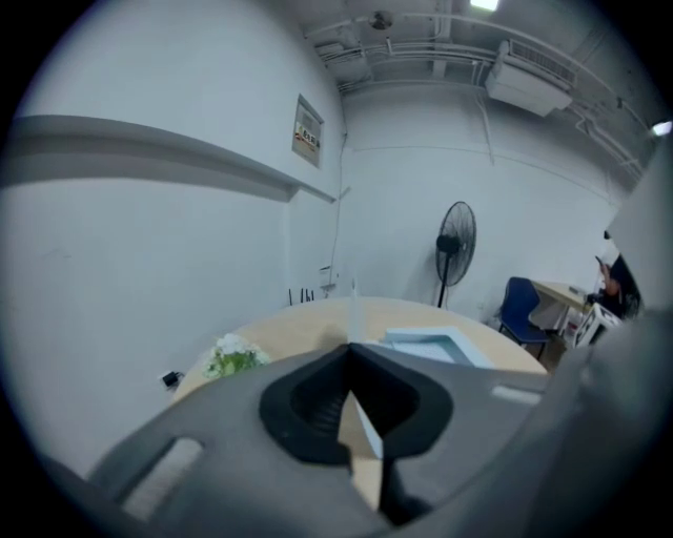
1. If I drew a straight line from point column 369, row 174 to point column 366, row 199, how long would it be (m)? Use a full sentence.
The distance of point column 369, row 174 from point column 366, row 199 is about 0.28 metres.
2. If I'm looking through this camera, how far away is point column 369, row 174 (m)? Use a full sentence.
The distance between the lens and point column 369, row 174 is 1.61 metres.
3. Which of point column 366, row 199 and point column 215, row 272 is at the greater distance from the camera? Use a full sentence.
Between point column 366, row 199 and point column 215, row 272, the one lying at greater depth is point column 366, row 199.
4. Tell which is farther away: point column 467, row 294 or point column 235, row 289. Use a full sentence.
Checking point column 467, row 294 against point column 235, row 289, the farther from the camera turns out to be point column 467, row 294.
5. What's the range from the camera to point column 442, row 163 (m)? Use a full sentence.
The depth of point column 442, row 163 is 1.33 metres.
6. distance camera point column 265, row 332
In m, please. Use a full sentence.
The distance between the lens and point column 265, row 332 is 0.46 metres.
